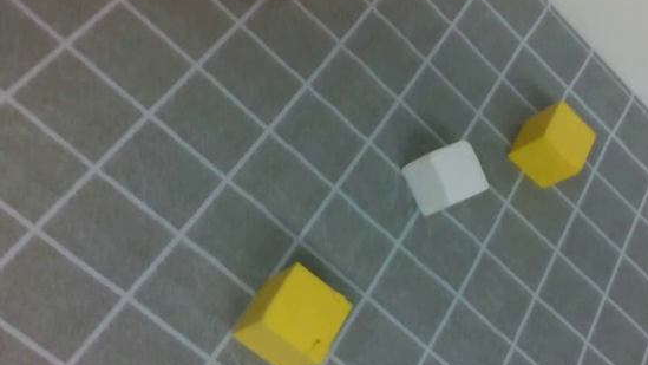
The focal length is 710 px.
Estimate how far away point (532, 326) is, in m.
0.45
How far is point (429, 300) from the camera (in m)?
0.41
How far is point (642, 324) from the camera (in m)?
0.50
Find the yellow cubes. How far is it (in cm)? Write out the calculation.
Position in the image: (293, 318)
Edge pixels: (267, 362), (321, 280)
Span in the image = sqrt((321 - 267)**2 + (362 - 280)**2) = 98 px
Physical span ~ 4.9 cm
Depth = focal length * physical span / span in the image = 710 * 4.9 / 98 = 35.5 cm
